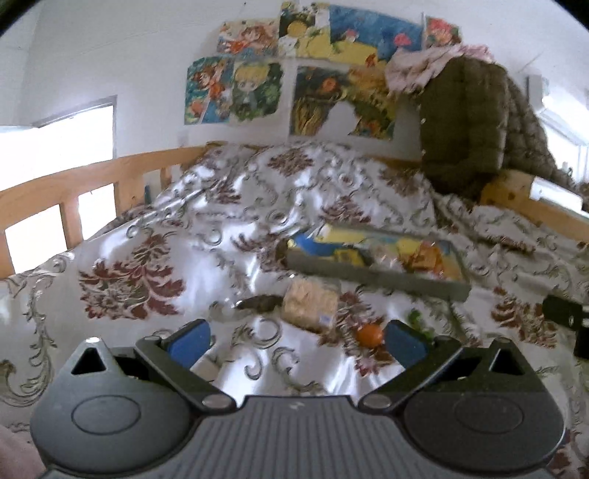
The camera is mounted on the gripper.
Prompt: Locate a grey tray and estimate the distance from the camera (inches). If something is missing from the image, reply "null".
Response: (x=372, y=275), 18.5 inches

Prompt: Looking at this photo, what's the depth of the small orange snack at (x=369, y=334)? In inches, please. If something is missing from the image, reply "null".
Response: about 13.7 inches

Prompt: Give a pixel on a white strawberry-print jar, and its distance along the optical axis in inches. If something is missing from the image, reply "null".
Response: null

